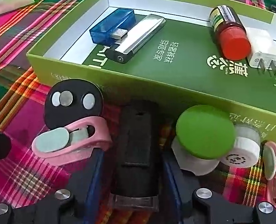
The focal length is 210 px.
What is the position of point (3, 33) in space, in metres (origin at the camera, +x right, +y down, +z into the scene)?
(-0.189, -0.109, 0.235)

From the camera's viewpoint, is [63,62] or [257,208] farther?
[63,62]

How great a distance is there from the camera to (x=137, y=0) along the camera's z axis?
0.734 ft

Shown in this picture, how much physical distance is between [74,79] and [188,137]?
3.36 inches

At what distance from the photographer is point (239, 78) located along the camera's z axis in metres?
0.16

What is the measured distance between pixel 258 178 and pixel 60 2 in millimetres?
327

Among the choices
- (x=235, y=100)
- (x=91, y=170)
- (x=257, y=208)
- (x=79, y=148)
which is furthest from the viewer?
(x=235, y=100)

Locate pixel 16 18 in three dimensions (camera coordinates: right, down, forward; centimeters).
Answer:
(-18.8, -14.5, 26.0)

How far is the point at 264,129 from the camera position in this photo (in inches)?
4.52

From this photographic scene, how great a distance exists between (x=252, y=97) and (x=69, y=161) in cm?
14.5

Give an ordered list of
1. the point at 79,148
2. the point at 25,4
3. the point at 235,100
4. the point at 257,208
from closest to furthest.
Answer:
the point at 257,208, the point at 79,148, the point at 235,100, the point at 25,4

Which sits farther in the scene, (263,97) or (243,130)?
(263,97)

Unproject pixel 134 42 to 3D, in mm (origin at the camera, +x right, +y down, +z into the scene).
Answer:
(-3, -62, 179)

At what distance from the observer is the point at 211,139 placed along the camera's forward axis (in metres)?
0.10

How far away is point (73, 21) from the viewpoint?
0.19 metres

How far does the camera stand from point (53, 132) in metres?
0.12

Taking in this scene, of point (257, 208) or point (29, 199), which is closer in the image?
point (257, 208)

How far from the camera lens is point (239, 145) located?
10.3cm

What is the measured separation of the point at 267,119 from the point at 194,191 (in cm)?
6.5

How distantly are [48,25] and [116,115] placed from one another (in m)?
0.17

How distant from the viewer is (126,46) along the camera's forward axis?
17.5 cm

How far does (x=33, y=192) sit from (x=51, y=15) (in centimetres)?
23.3

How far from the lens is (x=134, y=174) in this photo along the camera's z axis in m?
0.11
